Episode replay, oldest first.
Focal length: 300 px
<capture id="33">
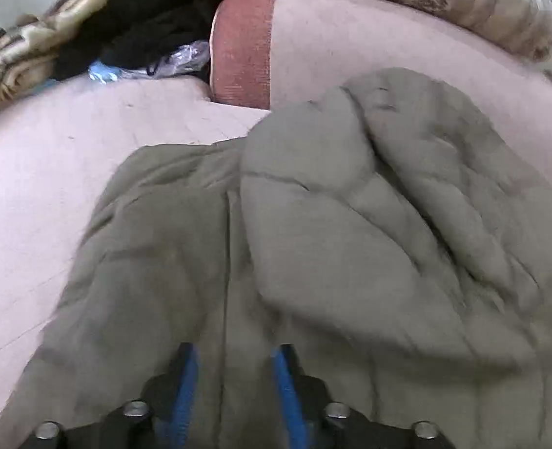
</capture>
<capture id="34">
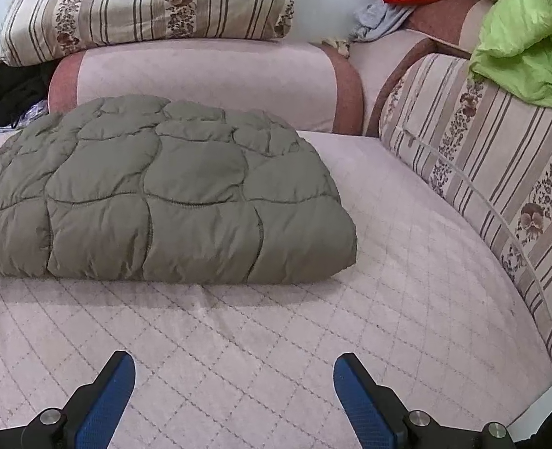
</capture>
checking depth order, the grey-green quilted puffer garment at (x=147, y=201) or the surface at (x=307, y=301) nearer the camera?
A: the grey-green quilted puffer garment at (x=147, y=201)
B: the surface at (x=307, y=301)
A
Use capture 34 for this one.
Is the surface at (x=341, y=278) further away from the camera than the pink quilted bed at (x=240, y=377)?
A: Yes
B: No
A
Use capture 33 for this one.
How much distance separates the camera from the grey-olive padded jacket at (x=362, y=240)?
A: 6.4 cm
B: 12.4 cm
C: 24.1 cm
B
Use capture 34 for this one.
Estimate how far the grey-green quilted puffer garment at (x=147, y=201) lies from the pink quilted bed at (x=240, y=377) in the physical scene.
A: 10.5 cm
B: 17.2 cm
B
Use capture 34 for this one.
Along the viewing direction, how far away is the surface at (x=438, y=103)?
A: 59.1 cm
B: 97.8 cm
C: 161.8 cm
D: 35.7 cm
A
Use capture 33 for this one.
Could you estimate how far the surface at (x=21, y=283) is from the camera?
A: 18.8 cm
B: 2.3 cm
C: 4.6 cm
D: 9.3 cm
A
